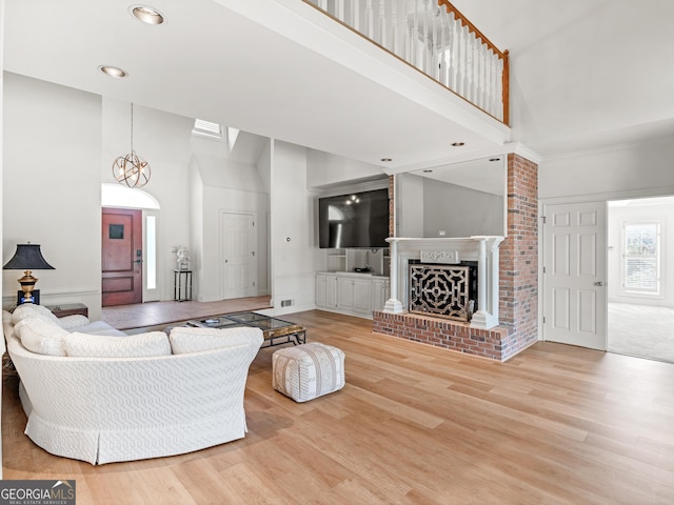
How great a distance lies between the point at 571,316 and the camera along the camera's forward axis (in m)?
4.96

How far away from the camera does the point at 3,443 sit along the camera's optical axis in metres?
2.42

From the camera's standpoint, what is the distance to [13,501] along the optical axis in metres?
1.85

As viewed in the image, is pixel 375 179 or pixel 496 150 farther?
pixel 375 179

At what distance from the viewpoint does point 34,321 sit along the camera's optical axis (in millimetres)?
2553

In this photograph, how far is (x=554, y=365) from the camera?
4121 mm

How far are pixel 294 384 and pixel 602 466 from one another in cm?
215

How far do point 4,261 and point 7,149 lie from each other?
1.23 m

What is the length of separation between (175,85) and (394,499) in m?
3.09

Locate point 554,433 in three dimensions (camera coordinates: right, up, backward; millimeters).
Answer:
(1524, -1273, -2639)

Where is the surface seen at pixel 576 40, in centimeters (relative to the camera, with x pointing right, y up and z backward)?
(250, 221, -393)

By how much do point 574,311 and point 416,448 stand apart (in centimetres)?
364

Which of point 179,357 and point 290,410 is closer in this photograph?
point 179,357

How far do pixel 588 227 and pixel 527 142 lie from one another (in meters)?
1.39

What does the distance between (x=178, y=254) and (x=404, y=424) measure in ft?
21.7

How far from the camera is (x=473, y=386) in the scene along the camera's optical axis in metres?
3.51

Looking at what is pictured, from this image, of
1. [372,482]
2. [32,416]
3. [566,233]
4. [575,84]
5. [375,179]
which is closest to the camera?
[372,482]

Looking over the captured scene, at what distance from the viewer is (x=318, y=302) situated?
7527 mm

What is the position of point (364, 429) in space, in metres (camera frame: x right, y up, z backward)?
(0.20, -1.26, -2.67)

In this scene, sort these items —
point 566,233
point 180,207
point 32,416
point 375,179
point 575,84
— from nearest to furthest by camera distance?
point 32,416
point 575,84
point 566,233
point 375,179
point 180,207

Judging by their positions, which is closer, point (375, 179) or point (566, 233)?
point (566, 233)

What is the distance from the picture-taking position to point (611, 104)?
3844mm

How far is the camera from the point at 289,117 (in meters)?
3.55
